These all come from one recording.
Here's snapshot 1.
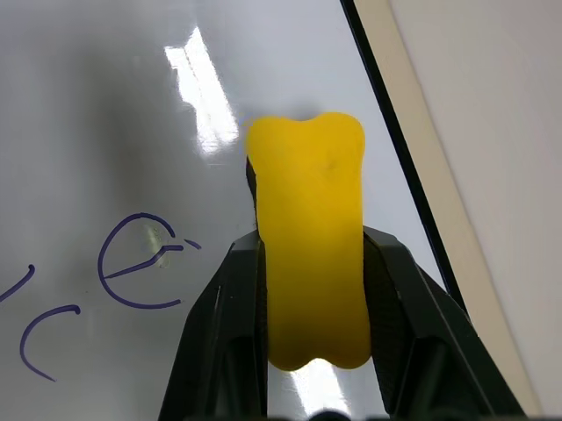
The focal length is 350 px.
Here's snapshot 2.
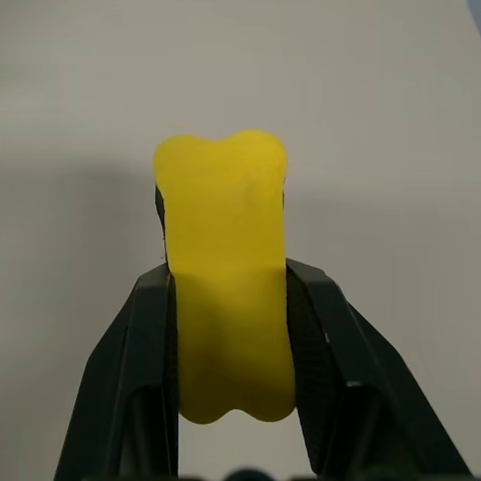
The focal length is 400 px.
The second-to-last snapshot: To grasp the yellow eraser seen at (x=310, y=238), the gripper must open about 1 inch.
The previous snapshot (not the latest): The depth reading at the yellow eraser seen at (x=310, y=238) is 3 inches.
